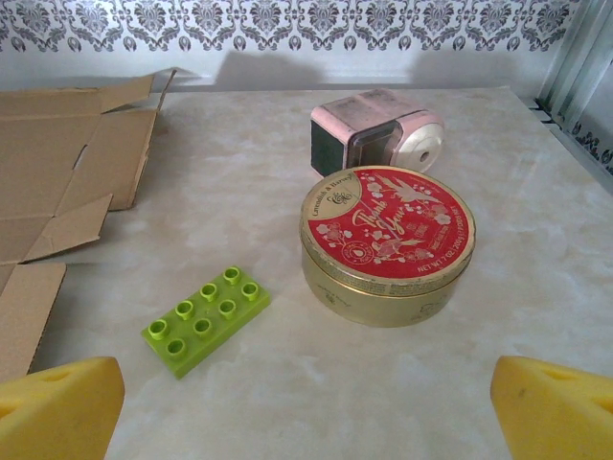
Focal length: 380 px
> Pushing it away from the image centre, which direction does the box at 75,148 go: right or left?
left
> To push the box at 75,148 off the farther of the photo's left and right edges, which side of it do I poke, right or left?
left
